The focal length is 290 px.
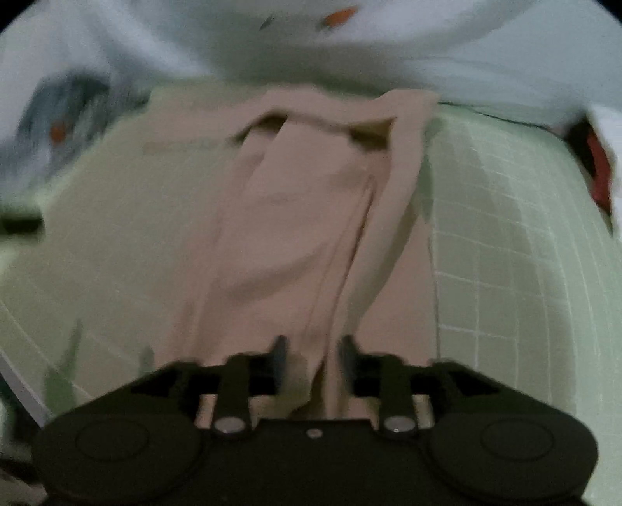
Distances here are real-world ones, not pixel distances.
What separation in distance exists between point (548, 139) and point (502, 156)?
231mm

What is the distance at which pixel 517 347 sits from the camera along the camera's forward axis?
0.193m

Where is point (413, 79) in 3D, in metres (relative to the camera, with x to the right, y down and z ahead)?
(0.160, -0.314, 0.380)

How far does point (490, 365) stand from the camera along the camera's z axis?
0.610ft

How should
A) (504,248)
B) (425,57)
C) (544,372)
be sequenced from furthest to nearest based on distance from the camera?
1. (425,57)
2. (504,248)
3. (544,372)

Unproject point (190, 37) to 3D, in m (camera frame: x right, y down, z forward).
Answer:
(-0.246, -0.456, 0.388)

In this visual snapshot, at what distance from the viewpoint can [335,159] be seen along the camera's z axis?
312 millimetres

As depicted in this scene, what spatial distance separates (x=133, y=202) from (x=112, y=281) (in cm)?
12.1

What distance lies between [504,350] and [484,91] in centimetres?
43.5

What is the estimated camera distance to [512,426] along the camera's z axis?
0.047 metres

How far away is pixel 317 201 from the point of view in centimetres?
27.7

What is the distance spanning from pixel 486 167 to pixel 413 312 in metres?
0.266

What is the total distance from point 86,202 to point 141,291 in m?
0.245

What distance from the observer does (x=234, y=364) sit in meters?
0.087

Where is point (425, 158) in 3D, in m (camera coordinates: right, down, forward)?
(0.141, -0.147, 0.337)

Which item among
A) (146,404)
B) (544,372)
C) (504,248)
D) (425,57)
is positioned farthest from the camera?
(425,57)

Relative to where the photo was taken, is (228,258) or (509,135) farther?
(509,135)

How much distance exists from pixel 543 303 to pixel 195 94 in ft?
2.225

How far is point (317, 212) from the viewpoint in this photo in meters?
0.269

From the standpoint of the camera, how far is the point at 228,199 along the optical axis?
29.4 cm

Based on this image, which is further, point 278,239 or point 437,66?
point 437,66

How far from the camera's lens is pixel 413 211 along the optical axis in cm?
27.6

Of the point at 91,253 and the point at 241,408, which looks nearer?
the point at 241,408
